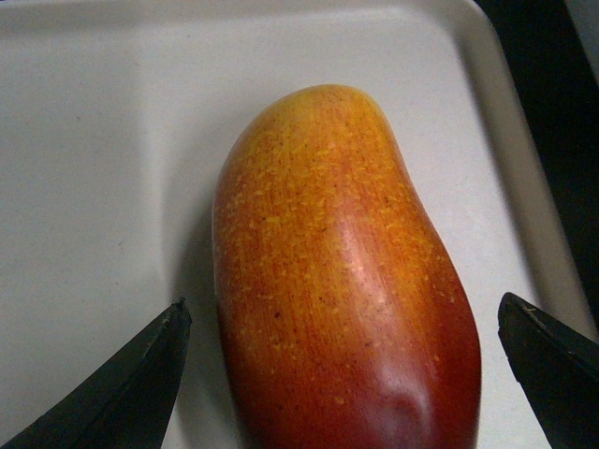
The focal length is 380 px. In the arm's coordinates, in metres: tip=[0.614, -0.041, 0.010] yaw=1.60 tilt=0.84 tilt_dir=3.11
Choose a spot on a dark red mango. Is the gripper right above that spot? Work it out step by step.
Dark red mango: pixel (342, 282)
Going straight down, the gripper lands at: (340, 318)
Gap right in the image: about -0.003 m
Gap up in the image: about 0.004 m
Image right, in the arm's axes = (cos(yaw), sin(yaw)) = (cos(1.60), sin(1.60)) = (-0.029, 1.000)
Image up, in the arm's axes = (-sin(yaw), cos(yaw)) = (-1.000, -0.029)
Move = gap right * image right + gap up * image up = -0.003 * (-0.029, 1.000) + 0.004 * (-1.000, -0.029) = (-0.004, -0.003) m
Goal = tip + move = (0.614, -0.041) + (-0.004, -0.003) = (0.610, -0.044) m
Distance to move = sqrt((-0.004)^2 + (-0.003)^2) = 0.005 m
Lined up (within 0.02 m)? 0.005 < 0.02, so yes
